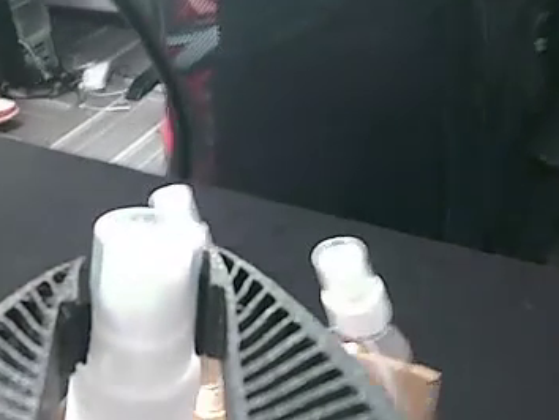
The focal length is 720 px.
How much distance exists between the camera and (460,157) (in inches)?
25.36

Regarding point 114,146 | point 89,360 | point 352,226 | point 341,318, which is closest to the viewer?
point 89,360

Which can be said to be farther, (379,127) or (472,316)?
(379,127)

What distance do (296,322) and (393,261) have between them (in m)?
0.380

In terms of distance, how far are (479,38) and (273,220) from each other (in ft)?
0.709

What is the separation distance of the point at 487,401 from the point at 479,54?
288 mm

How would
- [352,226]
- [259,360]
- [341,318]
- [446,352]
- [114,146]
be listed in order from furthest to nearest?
1. [114,146]
2. [352,226]
3. [446,352]
4. [341,318]
5. [259,360]

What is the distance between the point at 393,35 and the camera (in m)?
0.578

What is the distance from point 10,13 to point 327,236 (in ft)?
6.046

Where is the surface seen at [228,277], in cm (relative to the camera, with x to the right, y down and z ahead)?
(-0.9, 1.2, 12.8)

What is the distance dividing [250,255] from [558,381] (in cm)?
19.6

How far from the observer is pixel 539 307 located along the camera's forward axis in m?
0.450

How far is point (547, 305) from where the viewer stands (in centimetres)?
45.1

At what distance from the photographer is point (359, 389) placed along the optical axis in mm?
100

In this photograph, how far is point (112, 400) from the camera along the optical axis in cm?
13.2

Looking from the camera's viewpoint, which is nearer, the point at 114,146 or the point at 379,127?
the point at 379,127

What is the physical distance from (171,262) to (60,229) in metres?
0.435

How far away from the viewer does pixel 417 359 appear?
1.389 ft

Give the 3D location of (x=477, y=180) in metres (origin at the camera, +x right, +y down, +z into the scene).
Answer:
(0.173, -0.027, 0.664)

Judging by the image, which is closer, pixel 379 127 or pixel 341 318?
pixel 341 318

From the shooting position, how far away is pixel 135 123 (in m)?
1.966

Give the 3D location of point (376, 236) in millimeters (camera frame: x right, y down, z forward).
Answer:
(66, 17, 507)

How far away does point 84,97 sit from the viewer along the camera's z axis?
83.46 inches
